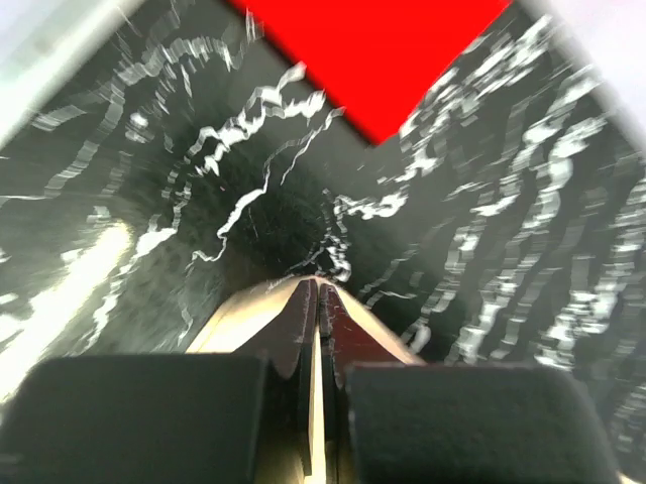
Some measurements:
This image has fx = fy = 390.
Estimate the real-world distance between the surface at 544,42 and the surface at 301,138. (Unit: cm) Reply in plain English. Somewhere around 28.6 cm.
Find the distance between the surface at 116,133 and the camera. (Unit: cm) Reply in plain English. 27.3 cm or so.
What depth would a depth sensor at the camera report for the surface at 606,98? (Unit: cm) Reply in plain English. That's 43.0 cm.
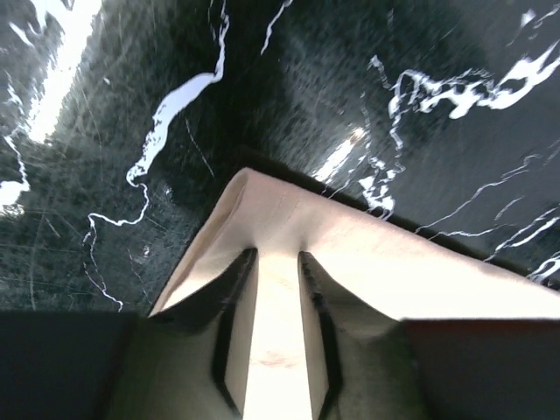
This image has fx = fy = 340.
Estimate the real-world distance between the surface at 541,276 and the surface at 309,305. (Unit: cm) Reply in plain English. Somewhere around 20.9 cm.
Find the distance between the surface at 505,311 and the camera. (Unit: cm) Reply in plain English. 24.3 cm or so.
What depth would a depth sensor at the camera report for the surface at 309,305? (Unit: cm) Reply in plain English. That's 9.8 cm.
